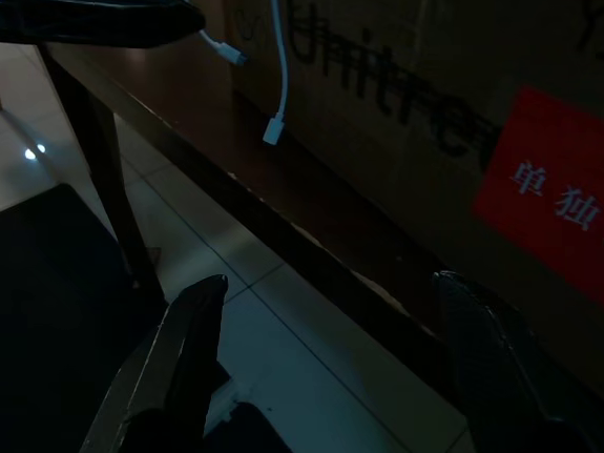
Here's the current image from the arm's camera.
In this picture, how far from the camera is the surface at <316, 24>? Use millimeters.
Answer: 248
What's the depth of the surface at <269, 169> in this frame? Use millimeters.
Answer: 317
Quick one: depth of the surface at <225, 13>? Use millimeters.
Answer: 333
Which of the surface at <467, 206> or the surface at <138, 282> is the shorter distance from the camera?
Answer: surface at <467, 206>
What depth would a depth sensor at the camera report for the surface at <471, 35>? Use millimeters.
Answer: 167
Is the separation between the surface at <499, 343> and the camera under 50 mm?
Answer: No.
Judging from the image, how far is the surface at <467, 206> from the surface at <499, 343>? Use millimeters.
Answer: 144
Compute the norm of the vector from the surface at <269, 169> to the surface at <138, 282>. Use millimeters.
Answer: 817
